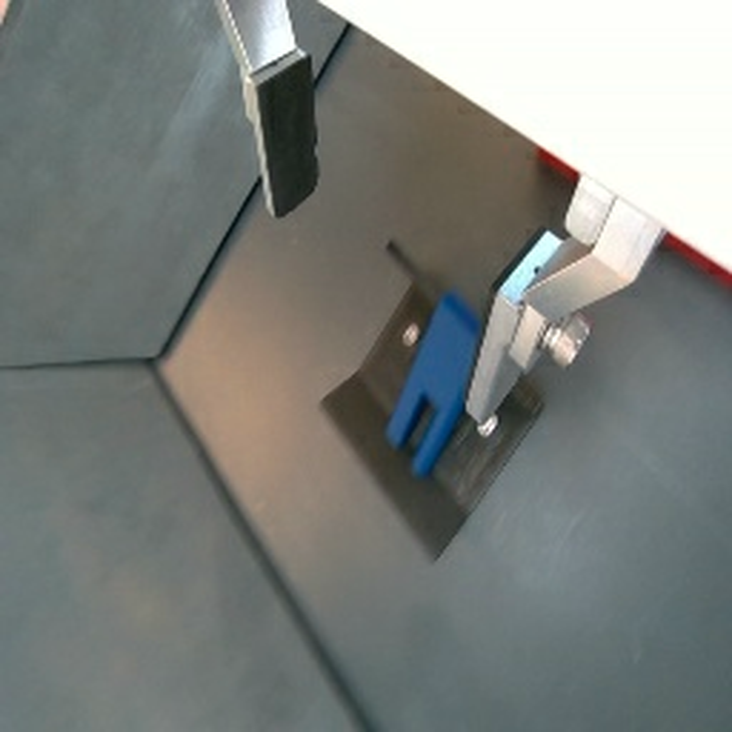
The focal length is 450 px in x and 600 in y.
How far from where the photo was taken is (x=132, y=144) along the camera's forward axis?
0.389 meters

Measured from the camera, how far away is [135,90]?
1.241 ft

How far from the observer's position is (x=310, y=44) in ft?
1.286

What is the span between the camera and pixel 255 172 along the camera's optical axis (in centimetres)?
41.5

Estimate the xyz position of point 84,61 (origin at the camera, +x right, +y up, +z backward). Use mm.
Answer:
(-226, 189, -366)

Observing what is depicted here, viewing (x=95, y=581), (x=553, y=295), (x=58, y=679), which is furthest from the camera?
(x=95, y=581)

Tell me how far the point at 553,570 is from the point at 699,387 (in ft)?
0.418

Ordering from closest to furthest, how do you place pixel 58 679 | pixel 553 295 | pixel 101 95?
pixel 553 295 < pixel 58 679 < pixel 101 95

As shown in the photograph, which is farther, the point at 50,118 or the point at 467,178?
the point at 50,118

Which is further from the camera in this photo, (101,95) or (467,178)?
(101,95)

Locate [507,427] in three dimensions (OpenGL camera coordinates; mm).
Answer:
(106, -33, -315)

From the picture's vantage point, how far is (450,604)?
327mm

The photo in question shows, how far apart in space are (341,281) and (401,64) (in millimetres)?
147

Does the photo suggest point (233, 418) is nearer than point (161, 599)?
No

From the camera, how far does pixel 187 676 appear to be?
1.089ft

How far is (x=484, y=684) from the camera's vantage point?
313 millimetres

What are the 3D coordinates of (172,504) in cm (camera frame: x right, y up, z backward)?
(-16.2, -9.2, -39.1)

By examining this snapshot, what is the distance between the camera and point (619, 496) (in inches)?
11.45

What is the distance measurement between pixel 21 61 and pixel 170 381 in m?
0.231

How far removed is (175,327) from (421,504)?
285mm

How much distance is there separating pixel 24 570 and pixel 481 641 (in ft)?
1.155

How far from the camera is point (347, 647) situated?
1.164 ft

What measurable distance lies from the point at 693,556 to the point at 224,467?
36.1 centimetres
